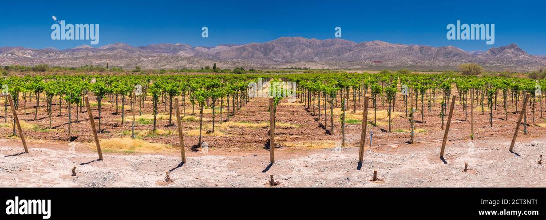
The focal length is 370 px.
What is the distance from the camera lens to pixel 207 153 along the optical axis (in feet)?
60.0

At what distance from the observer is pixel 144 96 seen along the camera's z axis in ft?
142

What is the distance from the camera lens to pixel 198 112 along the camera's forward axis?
3308 centimetres

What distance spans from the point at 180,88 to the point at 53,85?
35.8 feet

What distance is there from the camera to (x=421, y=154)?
55.7 feet

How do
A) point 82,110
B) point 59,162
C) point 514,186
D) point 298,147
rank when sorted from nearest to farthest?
point 514,186 → point 59,162 → point 298,147 → point 82,110

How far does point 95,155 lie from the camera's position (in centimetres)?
1693

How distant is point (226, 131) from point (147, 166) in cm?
897

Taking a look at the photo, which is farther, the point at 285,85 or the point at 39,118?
the point at 285,85

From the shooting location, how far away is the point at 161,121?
90.6ft

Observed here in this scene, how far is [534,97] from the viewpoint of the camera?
24.7m

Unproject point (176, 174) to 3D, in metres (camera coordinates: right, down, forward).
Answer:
(-3.75, 2.49, 14.16)

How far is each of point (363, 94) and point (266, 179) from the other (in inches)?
1601

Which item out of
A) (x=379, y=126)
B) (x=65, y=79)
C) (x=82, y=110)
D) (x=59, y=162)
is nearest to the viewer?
(x=59, y=162)

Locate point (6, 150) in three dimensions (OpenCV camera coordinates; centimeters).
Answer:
(-1275, 191, 1751)

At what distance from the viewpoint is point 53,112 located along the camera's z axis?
31.9 metres

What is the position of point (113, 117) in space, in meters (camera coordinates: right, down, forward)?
(-12.86, 0.57, 29.53)

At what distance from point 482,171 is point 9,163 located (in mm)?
18812

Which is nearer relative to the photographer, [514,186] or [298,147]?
[514,186]

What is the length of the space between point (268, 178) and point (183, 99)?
746 inches

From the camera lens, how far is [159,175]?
13918 mm

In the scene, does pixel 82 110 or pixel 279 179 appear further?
pixel 82 110

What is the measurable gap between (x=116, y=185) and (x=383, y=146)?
1292 cm
